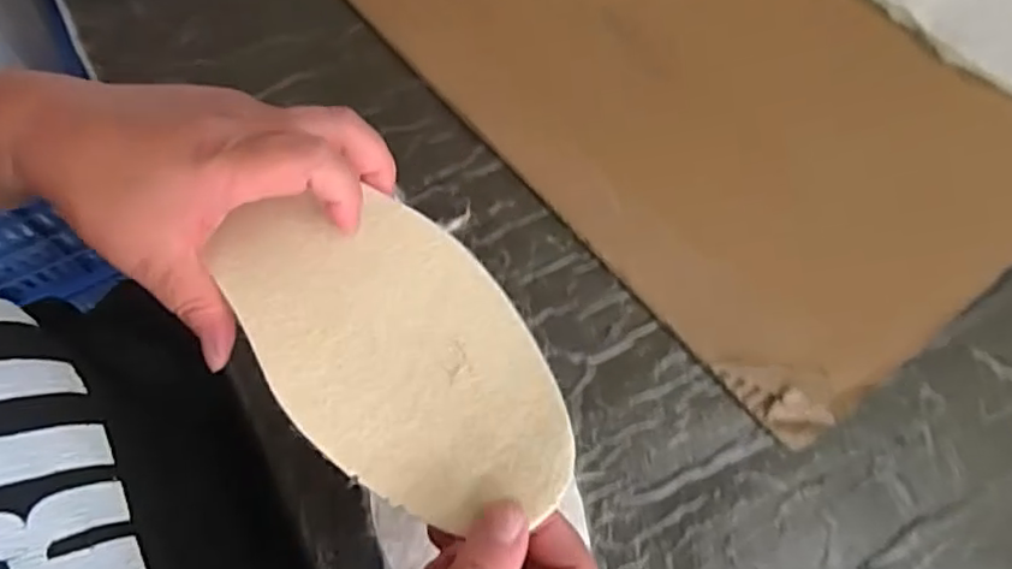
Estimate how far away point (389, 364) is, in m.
0.294
